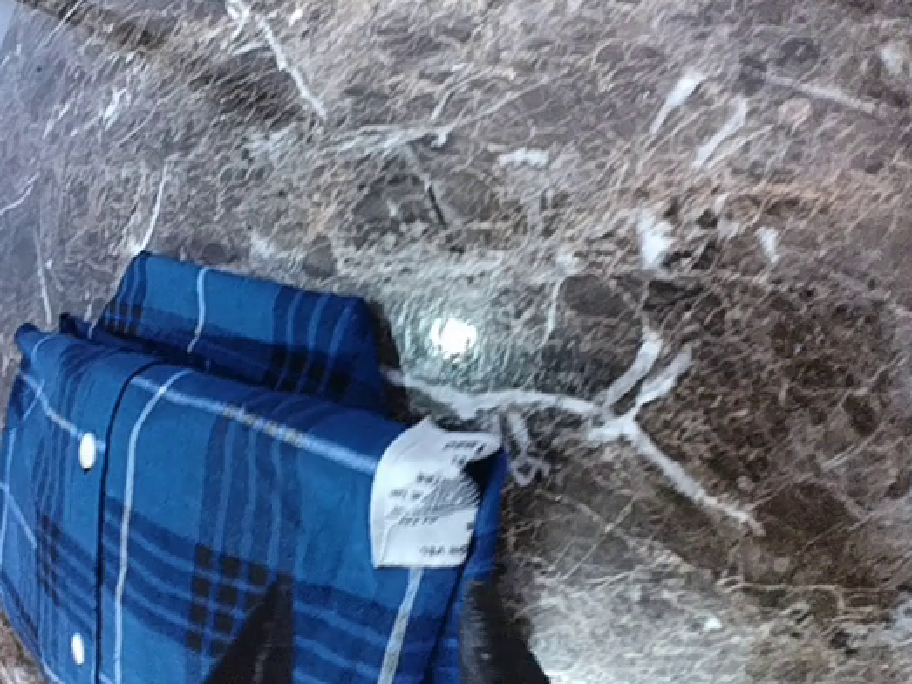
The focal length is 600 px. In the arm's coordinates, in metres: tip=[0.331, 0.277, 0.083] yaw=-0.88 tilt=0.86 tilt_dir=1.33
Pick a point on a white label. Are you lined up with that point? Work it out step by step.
White label: at (426, 494)
Going straight down, the gripper lands at: (502, 551)
Gap right in the picture ~ -0.011 m
Gap up in the picture ~ 0.017 m
Picture right, in the arm's axes = (cos(yaw), sin(yaw)) = (cos(-0.88), sin(-0.88)) = (0.637, -0.771)
Picture up, in the arm's axes = (-sin(yaw), cos(yaw)) = (0.771, 0.637)
Move = gap right * picture right + gap up * picture up = -0.011 * (0.637, -0.771) + 0.017 * (0.771, 0.637) = (0.006, 0.019) m
New position = tip + move = (0.331, 0.277) + (0.006, 0.019) = (0.337, 0.296) m
Length of the move = sqrt(0.006**2 + 0.019**2) = 0.01992 m
Lined up (within 0.02 m)? 0.01992 < 0.02, so yes
